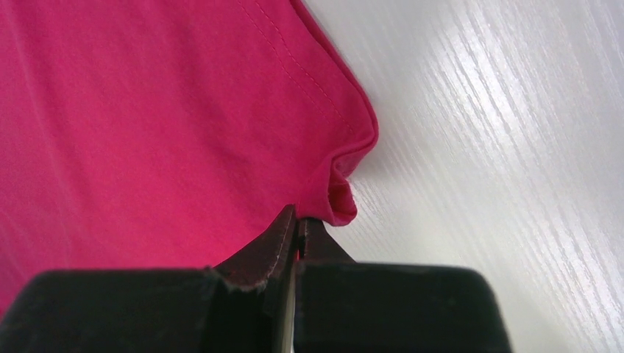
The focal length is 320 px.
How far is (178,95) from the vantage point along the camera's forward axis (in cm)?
16.7

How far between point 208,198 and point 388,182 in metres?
0.11

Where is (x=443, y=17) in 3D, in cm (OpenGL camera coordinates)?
(5.3, 6.2, -12.3)

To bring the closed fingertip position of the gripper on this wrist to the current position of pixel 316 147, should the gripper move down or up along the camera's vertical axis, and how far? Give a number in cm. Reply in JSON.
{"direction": "up", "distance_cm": 3.2}

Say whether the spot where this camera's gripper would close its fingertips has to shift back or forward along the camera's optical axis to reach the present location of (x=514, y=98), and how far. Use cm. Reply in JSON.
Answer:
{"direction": "back", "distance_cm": 2.1}

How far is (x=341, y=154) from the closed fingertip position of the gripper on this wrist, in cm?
3.5

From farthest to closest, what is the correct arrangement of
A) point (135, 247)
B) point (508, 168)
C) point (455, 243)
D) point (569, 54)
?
point (135, 247) > point (455, 243) > point (508, 168) > point (569, 54)

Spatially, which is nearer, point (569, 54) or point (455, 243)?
point (569, 54)

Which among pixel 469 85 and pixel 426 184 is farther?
pixel 426 184

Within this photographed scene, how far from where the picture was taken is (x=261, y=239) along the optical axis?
0.326ft

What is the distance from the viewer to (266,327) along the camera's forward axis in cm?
6.1

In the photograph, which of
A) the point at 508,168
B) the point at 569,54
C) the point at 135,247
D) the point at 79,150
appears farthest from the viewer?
the point at 135,247

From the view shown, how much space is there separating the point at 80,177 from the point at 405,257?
221 millimetres

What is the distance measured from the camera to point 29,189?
24.3 centimetres

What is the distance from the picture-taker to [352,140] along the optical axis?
15.1cm

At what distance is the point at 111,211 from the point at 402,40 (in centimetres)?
21.9

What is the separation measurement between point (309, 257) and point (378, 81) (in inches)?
3.56

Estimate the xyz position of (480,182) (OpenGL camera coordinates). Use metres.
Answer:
(0.080, -0.003, -0.147)

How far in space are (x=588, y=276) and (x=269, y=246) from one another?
6.38 inches

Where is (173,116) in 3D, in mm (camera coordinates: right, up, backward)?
(-75, 32, -174)

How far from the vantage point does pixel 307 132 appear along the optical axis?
155 mm

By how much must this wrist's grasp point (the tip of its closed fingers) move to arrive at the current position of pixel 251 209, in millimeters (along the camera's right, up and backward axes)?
(-28, -2, -37)

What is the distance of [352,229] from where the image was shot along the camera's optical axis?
6.97 inches

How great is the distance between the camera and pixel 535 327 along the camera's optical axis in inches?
6.79

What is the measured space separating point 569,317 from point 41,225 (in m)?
0.37

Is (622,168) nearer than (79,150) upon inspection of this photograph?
Yes

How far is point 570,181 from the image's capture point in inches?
5.34
